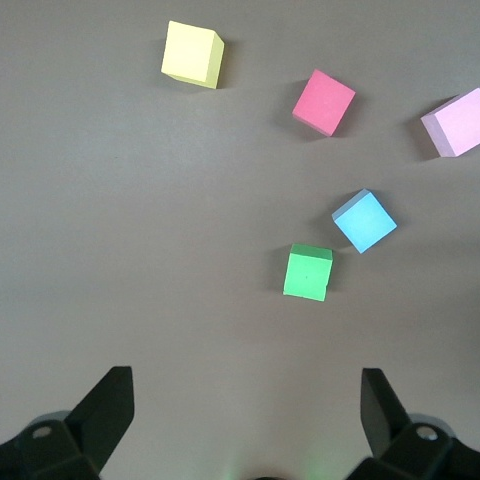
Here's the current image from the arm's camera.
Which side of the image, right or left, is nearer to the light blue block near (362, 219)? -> right
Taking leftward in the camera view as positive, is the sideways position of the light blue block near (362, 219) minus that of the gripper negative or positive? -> negative
